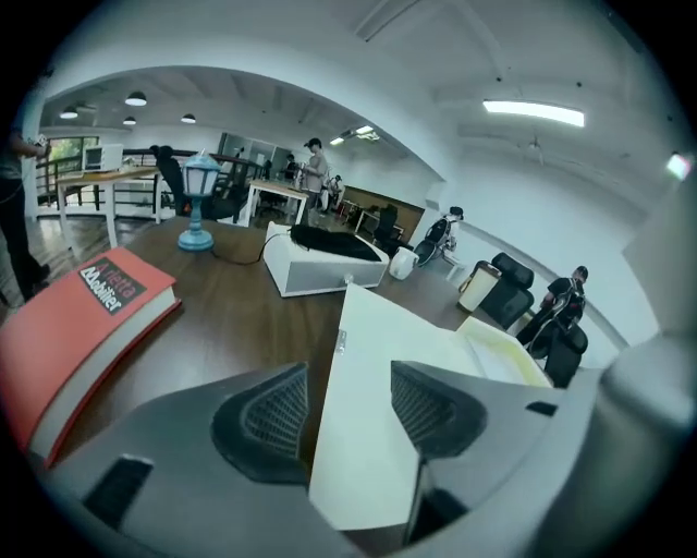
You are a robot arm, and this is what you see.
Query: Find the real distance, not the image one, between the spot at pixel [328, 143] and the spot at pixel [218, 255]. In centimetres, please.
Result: In the real scene, the spot at pixel [328, 143] and the spot at pixel [218, 255] are separated by 628.2 centimetres, point to point.
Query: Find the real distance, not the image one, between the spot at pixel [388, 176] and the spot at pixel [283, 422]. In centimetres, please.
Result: In the real scene, the spot at pixel [388, 176] and the spot at pixel [283, 422] are separated by 527.7 centimetres, point to point.
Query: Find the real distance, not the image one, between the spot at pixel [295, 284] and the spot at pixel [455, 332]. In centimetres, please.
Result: In the real scene, the spot at pixel [295, 284] and the spot at pixel [455, 332] are separated by 37.7 centimetres, point to point.
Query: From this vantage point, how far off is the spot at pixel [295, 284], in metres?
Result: Along the camera's viewing axis, the spot at pixel [295, 284] is 0.252 metres out.
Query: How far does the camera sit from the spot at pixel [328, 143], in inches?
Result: Relative to the camera, the spot at pixel [328, 143] sits at a depth of 179.4 inches.
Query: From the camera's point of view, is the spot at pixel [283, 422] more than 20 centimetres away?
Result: no
